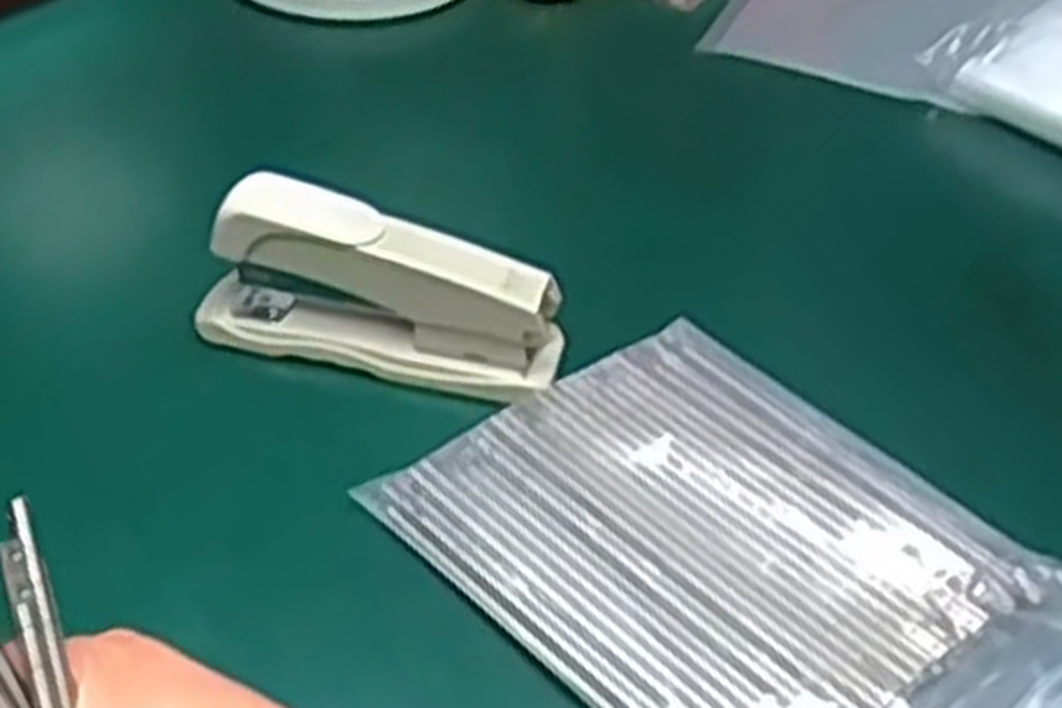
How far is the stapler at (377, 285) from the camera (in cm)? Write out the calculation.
Opposite edges: (211, 251), (564, 333)
Physical size ≈ 12.1 cm
Apparent size = sqrt((564 - 211)^2 + (333 - 251)^2) = 362 px
Focal length ≈ 1440 px
Distance from the camera = focal length * physical size / apparent size = 1440 * 12.1 / 362 = 48.1 cm
